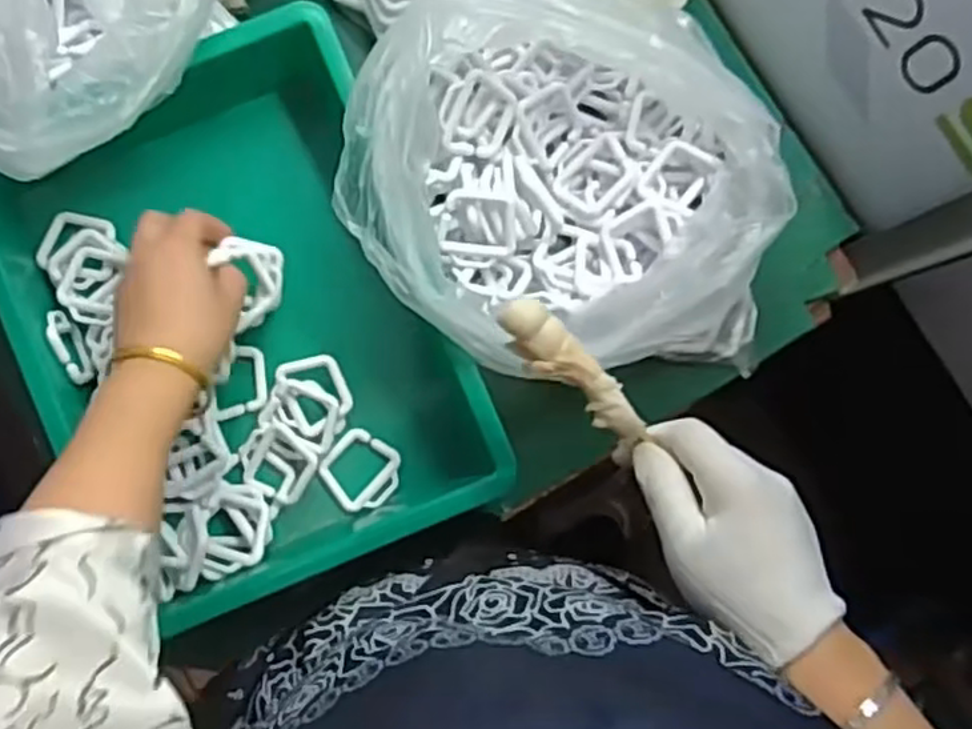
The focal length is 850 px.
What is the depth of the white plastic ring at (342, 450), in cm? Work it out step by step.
Opposite edges: (387, 443), (340, 508)
Actual size ≈ 5.7 cm
Apparent size = √((387 - 340)² + (508 - 443)²) = 80 px
Depth = focal length × actual size / apparent size = 850 × 5.7 / 80 = 60.6 cm
